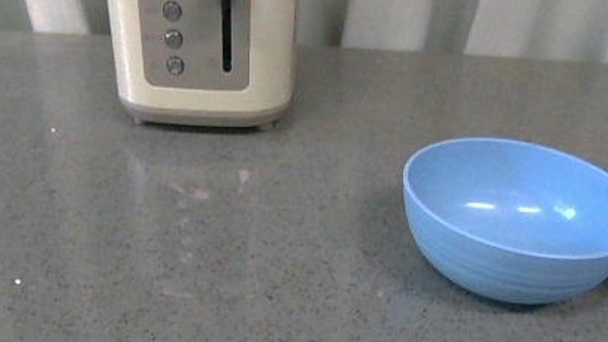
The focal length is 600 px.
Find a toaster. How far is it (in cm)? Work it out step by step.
Pixel: (199, 2)
Edges: (108, 2), (295, 2)
Span in pixels = 295 - 108 = 187 px
Actual span ≈ 14.5 cm
Depth = focal length * actual span / span in pixels = 600 * 14.5 / 187 = 46.5 cm
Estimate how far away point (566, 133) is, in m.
0.562
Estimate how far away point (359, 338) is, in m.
0.315
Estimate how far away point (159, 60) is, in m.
0.475
